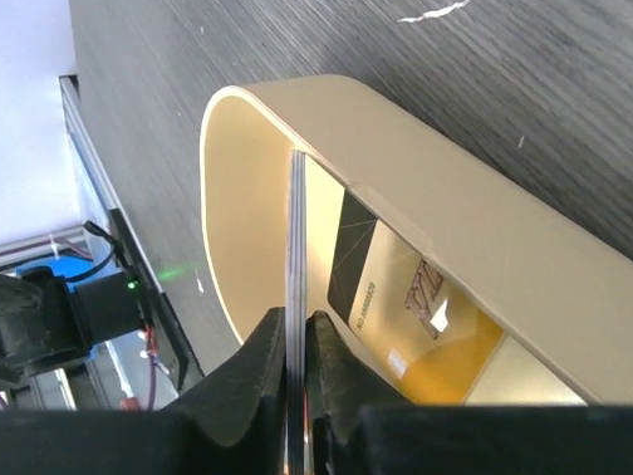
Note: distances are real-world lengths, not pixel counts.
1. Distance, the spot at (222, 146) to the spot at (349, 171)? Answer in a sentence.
They're about 8.0 centimeters apart.
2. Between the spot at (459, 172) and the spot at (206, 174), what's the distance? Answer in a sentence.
The distance is about 9.6 centimeters.
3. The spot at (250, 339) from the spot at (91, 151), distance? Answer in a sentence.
It's about 58.0 centimeters.
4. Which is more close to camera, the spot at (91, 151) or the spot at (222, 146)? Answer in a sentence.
The spot at (222, 146) sits closer.
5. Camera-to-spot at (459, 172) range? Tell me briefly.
Roughly 12.6 centimeters.
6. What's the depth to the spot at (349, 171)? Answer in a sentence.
I'd say 11.8 centimeters.
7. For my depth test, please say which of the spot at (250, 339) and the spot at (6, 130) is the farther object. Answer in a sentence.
The spot at (6, 130) is the more distant one.
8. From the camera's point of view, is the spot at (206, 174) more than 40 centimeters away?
No
